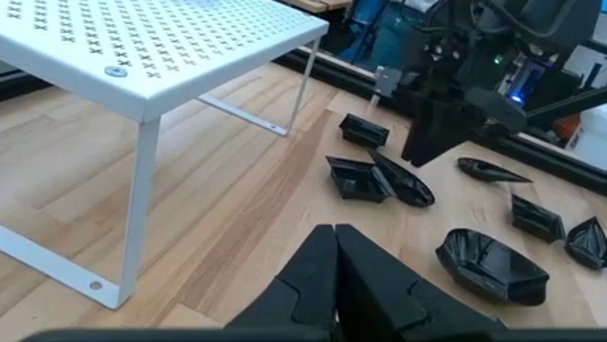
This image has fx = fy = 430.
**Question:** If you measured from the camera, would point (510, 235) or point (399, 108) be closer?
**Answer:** point (510, 235)

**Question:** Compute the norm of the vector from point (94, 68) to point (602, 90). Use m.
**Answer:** 0.748 metres

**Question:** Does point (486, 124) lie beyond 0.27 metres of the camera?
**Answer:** yes

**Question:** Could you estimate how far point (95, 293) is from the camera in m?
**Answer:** 0.254 metres

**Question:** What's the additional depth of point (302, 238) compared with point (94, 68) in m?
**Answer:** 0.173 metres

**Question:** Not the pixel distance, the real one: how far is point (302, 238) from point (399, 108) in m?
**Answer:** 0.446 metres

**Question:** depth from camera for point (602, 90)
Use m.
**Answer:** 0.675 metres

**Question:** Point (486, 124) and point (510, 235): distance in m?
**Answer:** 0.134 metres

